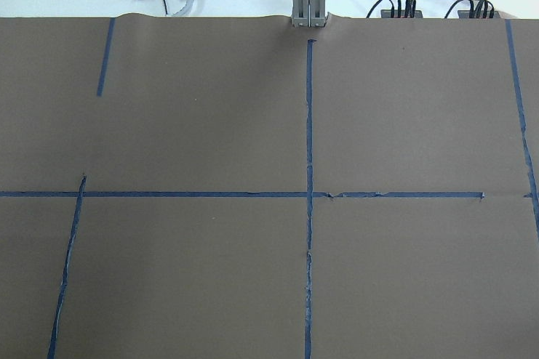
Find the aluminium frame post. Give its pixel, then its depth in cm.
(308, 10), 99.2 cm
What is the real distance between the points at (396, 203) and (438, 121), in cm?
19.3
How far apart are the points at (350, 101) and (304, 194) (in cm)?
21.9
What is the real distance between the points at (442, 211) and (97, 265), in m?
0.594
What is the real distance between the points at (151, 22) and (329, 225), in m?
0.571
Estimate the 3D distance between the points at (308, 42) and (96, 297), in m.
0.629
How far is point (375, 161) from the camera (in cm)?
92.5
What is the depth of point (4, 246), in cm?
85.9
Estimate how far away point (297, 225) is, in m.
0.875
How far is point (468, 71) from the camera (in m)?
0.995
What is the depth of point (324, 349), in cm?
79.9
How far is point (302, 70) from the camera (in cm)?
99.1
